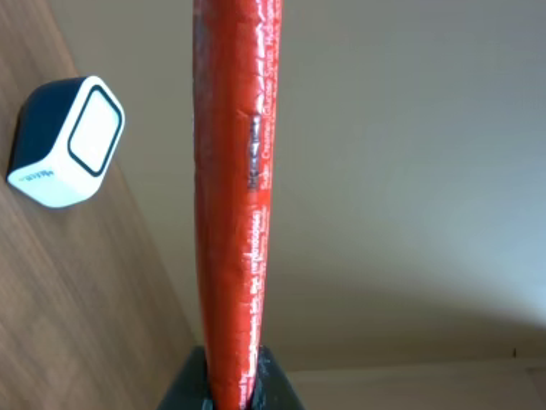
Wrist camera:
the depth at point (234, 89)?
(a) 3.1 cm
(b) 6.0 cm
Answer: (b)
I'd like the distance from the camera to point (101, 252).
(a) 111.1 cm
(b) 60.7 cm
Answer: (b)
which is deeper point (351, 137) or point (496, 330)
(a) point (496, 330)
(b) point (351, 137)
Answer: (a)
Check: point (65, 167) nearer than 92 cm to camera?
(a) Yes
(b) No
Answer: (a)
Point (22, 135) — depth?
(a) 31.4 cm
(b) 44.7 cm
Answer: (b)
